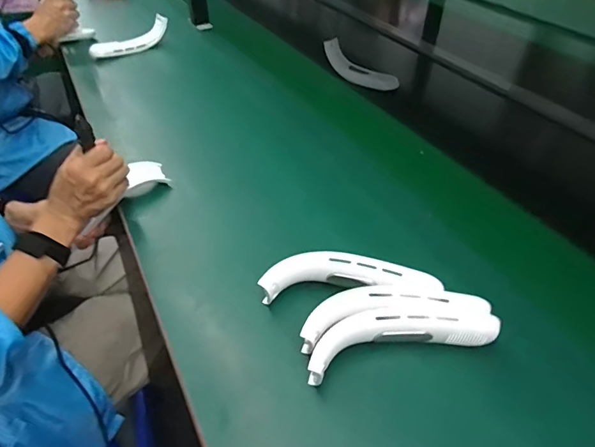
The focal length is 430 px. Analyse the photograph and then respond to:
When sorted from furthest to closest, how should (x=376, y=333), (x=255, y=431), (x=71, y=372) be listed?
(x=71, y=372) → (x=376, y=333) → (x=255, y=431)

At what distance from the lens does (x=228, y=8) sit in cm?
131.8

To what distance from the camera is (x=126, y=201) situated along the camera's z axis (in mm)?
643

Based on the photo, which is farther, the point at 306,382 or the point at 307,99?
the point at 307,99

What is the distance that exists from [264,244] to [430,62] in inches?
57.75

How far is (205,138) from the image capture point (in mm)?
839

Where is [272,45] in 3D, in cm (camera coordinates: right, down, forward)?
(-6.4, -46.6, 112.3)

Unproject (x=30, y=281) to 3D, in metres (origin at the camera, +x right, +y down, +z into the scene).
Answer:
(-0.327, 0.072, 0.527)

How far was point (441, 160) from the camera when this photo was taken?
887mm

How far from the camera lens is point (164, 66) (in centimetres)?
105.7

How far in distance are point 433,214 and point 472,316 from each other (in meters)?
0.476

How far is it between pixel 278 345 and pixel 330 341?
2.79 inches

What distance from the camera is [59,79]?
1394mm

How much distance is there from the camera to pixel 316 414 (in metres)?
0.419

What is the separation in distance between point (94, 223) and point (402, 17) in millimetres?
2287

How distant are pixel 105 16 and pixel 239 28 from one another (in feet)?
2.202

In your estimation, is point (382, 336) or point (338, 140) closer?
point (382, 336)

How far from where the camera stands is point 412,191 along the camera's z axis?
2.974 feet

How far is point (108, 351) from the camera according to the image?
0.719 m

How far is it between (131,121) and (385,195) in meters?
0.526

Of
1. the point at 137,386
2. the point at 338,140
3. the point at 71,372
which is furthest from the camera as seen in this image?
the point at 338,140

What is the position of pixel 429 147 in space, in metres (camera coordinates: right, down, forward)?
(0.275, -0.158, 0.898)
